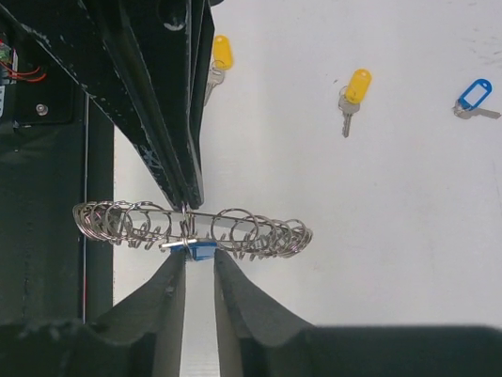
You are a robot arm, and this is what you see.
With respect to the gripper, is the yellow key at x=223, y=53 located on the left or on the right? Right
In gripper-forward terms, how far away is the yellow key at x=223, y=53 from the tips? Round it. 36 cm
